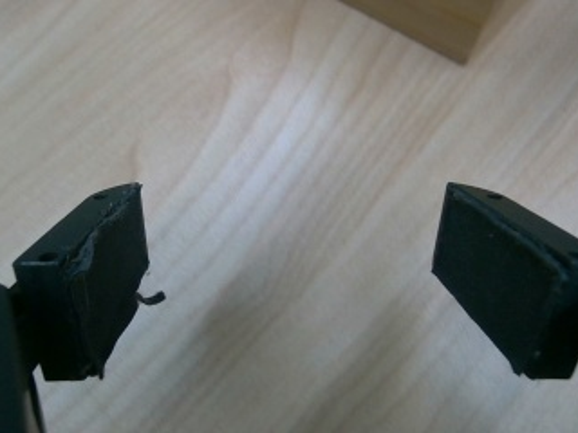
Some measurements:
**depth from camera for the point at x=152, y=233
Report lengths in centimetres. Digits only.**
13.2

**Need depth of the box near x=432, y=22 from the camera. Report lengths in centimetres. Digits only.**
15.0

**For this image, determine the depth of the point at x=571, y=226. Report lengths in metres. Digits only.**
0.128

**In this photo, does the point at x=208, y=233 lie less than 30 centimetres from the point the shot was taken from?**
yes

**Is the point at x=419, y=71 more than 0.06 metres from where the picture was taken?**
yes

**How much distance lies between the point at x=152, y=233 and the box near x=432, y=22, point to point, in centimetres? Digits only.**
12.9

